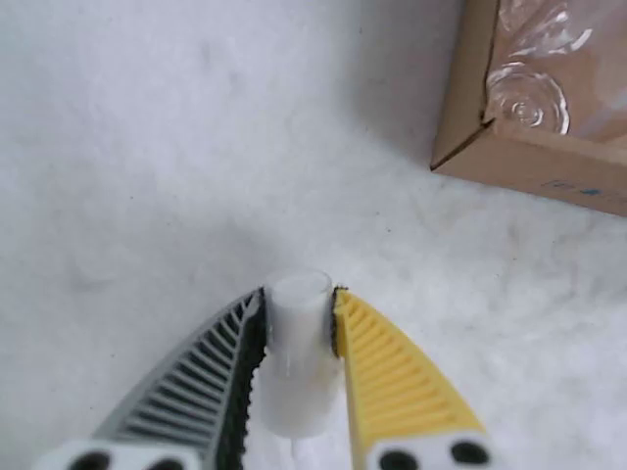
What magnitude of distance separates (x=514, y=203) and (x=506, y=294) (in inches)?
1.31

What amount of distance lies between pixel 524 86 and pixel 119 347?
0.572ft

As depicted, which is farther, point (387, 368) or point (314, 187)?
point (314, 187)

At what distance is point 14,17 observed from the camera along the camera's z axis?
0.594 feet

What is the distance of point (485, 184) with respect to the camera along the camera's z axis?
0.163m

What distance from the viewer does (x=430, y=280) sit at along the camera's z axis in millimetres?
161

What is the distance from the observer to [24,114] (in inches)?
6.93

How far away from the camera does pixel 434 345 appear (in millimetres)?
158

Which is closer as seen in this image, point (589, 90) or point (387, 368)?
point (387, 368)

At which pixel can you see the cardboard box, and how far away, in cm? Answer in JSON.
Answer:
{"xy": [509, 162], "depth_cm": 12.5}

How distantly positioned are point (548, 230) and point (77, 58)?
19.3cm

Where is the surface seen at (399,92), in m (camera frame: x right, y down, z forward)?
(0.032, -0.055, 0.169)

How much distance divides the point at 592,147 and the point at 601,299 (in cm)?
7.9

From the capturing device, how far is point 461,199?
0.164 metres

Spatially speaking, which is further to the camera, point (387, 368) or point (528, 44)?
point (528, 44)

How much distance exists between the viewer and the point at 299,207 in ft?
0.546

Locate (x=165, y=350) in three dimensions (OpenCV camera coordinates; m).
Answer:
(-0.055, 0.041, 0.163)

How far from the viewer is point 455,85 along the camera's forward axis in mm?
150
